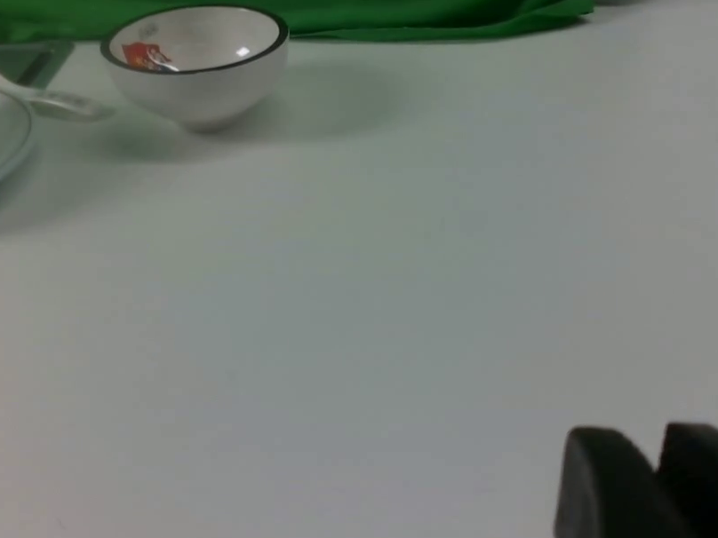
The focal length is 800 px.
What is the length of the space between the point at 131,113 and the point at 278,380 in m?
0.275

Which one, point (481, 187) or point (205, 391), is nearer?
point (205, 391)

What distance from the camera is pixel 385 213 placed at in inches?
16.61

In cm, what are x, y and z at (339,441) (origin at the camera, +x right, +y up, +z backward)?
(-0.7, -6.4, -29.9)

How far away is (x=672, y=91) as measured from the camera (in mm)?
525

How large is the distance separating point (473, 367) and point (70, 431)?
160 mm

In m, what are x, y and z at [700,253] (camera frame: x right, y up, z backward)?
(0.162, 0.007, -0.386)

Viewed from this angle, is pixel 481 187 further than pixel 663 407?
Yes

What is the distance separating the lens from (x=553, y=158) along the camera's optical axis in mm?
461

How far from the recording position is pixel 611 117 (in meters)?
0.500

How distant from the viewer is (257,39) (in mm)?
509

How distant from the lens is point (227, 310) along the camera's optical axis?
1.186 ft

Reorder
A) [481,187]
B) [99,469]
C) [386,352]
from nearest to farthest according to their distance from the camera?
[99,469] < [386,352] < [481,187]

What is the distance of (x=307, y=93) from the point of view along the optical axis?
0.541 m

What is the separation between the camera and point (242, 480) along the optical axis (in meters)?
0.286

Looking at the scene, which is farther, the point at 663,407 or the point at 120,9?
the point at 120,9

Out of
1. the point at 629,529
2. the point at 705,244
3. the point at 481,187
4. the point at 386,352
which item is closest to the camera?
the point at 629,529

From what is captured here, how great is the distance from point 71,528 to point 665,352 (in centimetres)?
23.7

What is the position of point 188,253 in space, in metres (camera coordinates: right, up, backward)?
(-0.084, 0.008, -0.399)

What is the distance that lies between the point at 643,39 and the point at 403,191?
273mm

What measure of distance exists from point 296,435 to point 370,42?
0.390 m

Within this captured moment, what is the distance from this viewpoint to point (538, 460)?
290mm

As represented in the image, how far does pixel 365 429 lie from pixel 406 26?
39.7 cm
